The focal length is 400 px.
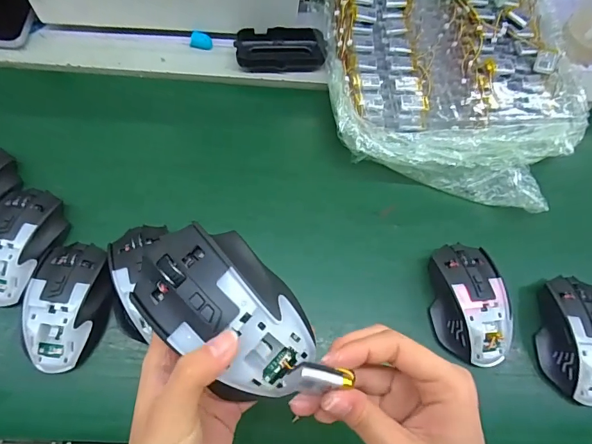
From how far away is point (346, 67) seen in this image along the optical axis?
0.460 m

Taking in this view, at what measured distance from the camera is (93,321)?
347 millimetres

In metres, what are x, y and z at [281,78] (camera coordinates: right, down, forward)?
(-0.019, -0.181, 0.499)

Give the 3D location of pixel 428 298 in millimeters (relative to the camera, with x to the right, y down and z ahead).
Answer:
(135, 78, 413)

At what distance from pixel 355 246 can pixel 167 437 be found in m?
0.287

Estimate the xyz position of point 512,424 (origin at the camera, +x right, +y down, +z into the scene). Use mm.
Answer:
(217, 203, 413)

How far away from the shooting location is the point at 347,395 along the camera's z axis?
0.205 m

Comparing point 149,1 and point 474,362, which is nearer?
point 474,362

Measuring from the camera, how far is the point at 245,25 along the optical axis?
1.570 ft

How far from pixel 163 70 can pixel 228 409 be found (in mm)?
404

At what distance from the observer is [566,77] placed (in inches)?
19.77

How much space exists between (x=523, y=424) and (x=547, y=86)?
0.368 metres

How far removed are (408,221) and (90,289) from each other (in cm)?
32.9

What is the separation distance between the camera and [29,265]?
354 mm

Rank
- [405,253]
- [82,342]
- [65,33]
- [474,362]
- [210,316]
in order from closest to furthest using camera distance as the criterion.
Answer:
[210,316]
[82,342]
[474,362]
[405,253]
[65,33]

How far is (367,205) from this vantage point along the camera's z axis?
1.460 feet

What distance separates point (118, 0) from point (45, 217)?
0.265 metres

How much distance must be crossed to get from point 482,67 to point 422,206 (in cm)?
17.8

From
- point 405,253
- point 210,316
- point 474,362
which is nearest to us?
point 210,316

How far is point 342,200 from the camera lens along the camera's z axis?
45.2 cm

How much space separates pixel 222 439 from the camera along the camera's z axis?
23.6 centimetres

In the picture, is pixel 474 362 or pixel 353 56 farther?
pixel 353 56

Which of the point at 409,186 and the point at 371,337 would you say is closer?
the point at 371,337
